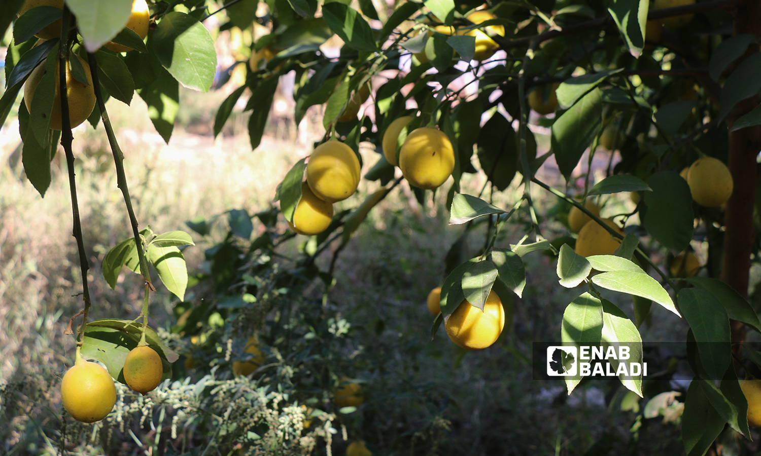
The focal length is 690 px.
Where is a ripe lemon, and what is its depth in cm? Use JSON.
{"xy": [73, 94], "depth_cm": 73.3}
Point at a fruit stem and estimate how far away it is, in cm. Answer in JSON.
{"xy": [70, 163], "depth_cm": 70.0}
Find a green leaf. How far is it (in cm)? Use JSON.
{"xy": [581, 328], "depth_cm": 66.0}
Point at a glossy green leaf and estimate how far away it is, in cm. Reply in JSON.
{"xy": [635, 287], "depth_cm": 65.6}
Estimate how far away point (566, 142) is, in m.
0.929
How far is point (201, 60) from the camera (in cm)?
77.7
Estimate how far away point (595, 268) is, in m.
0.694
